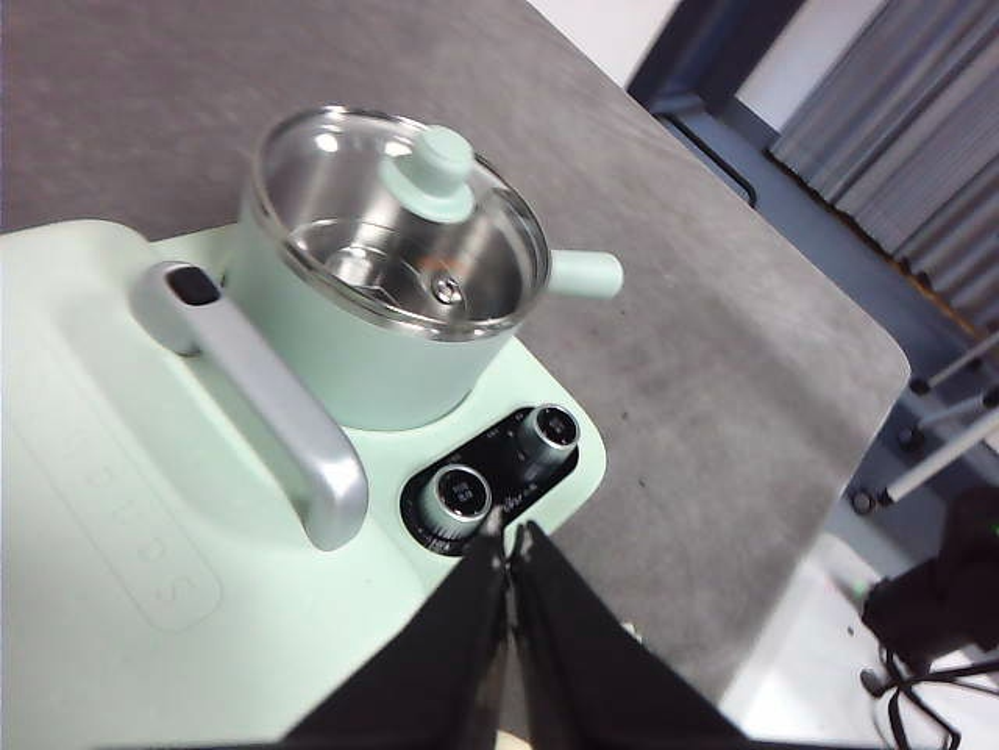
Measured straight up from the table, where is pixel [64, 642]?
about 0.087m
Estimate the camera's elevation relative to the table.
about 0.359m
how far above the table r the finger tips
about 0.259m
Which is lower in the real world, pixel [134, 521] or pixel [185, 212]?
pixel [185, 212]
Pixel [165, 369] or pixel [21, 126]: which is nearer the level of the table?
pixel [21, 126]
